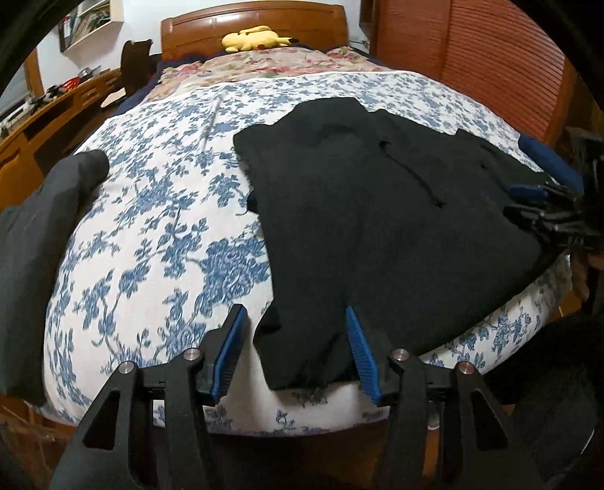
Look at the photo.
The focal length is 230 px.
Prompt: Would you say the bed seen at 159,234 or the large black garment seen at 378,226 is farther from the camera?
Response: the bed

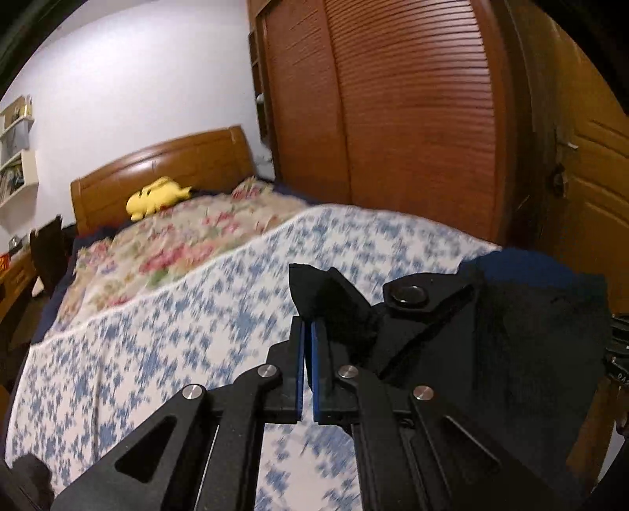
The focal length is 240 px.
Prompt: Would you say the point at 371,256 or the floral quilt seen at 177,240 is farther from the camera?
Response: the floral quilt seen at 177,240

